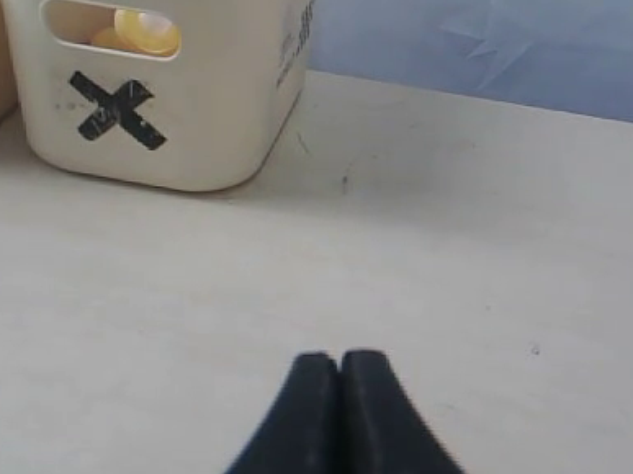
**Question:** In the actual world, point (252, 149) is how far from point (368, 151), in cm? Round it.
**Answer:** 10 centimeters

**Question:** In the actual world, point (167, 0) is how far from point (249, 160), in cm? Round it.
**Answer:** 12 centimeters

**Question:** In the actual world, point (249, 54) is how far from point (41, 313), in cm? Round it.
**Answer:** 18 centimeters

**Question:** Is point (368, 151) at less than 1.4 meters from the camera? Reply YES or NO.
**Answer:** YES

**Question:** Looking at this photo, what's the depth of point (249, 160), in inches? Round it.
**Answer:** 20 inches

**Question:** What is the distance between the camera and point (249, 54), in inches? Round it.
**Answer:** 18 inches

